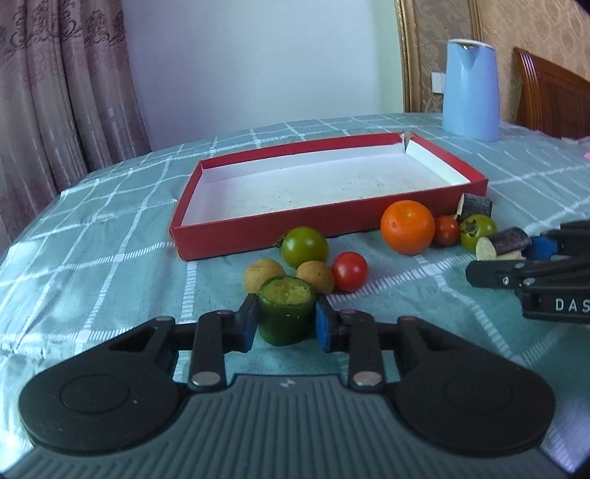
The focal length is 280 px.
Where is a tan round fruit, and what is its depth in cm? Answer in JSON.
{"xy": [316, 273], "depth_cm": 16.4}
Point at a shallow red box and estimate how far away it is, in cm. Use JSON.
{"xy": [242, 200], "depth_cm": 30.7}
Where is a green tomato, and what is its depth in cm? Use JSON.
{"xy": [476, 227], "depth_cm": 17.7}
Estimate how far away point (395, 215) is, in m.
0.20
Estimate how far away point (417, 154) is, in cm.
36.0
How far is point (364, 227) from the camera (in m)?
0.23
